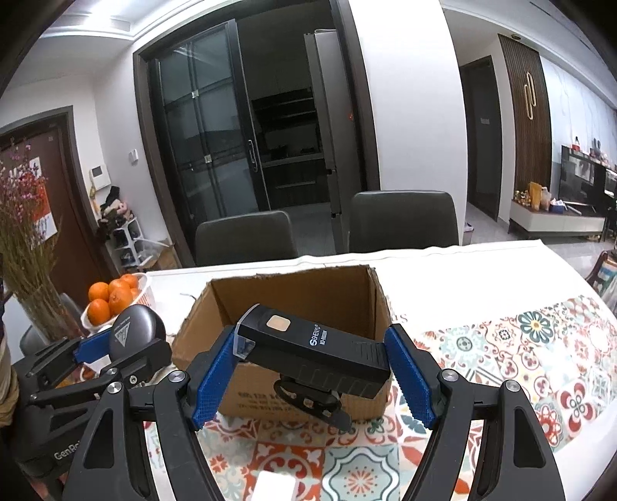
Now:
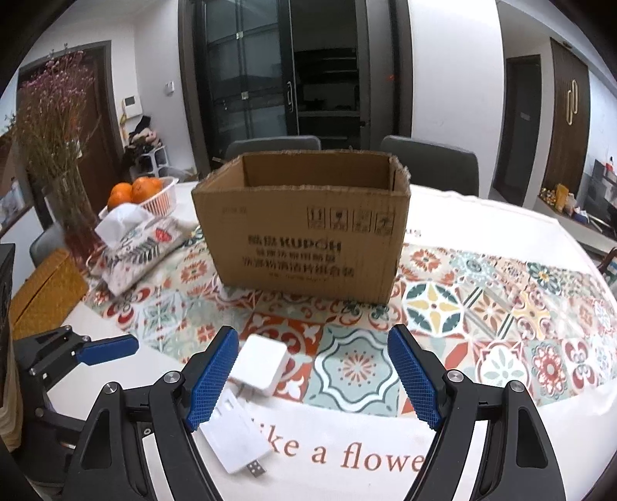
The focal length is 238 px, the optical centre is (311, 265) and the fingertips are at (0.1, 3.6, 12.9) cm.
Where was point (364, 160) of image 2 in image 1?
[343, 276]
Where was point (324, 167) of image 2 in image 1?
[302, 287]
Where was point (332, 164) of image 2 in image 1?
[311, 283]
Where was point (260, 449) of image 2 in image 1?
out of view
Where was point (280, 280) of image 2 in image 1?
[275, 415]
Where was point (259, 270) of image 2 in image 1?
[254, 409]
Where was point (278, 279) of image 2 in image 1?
[273, 414]
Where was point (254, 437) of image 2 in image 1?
out of view
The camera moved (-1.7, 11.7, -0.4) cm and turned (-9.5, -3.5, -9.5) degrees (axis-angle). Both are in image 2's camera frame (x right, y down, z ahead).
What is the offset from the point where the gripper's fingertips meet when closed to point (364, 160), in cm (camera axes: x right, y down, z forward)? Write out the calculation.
In image 1: (343, 276)
Lens distortion: too large to triangulate
Depth by eye: about 30.6 cm
Right of the camera: about 7.4 cm
Down from the camera: about -14.8 cm
From the fingertips = (right, down, depth) - fingertips = (7.4, -14.8, 30.6) - (0.1, 3.6, 12.9) = (7.3, -18.4, 17.7) cm
Between the fingers? no
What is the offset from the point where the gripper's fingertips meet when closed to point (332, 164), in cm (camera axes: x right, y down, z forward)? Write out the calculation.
In image 1: (311, 283)
Lens distortion: too large to triangulate
Depth by eye: about 31.9 cm
Right of the camera: about 3.0 cm
Down from the camera: about -14.5 cm
From the fingertips = (right, down, depth) - fingertips = (3.0, -14.5, 31.9) - (0.1, 3.6, 12.9) = (2.9, -18.1, 19.0) cm
Between the fingers? no
